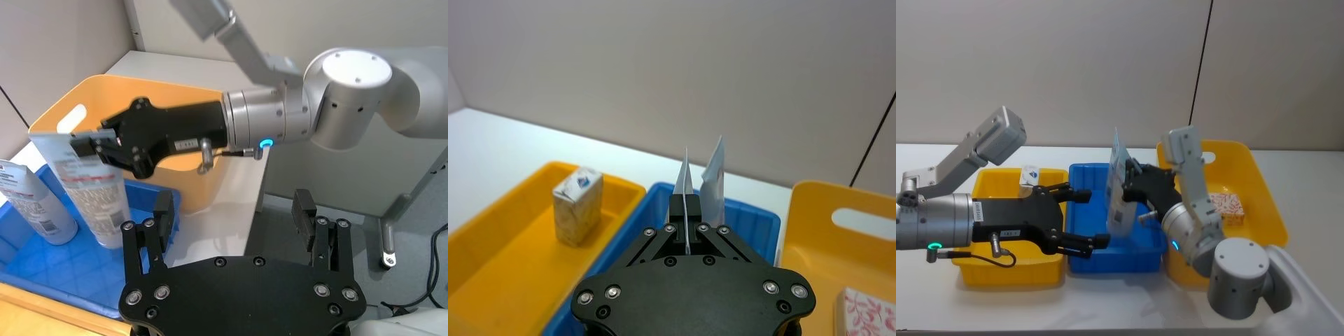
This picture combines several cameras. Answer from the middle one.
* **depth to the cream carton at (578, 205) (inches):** 12.8
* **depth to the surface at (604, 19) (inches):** 18.5
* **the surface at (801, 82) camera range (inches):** 16.1
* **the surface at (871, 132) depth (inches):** 16.1
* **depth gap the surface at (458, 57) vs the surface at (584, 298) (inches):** 21.7
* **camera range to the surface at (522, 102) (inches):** 26.0
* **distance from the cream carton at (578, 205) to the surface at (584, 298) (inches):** 9.1
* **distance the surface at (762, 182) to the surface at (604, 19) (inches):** 15.9
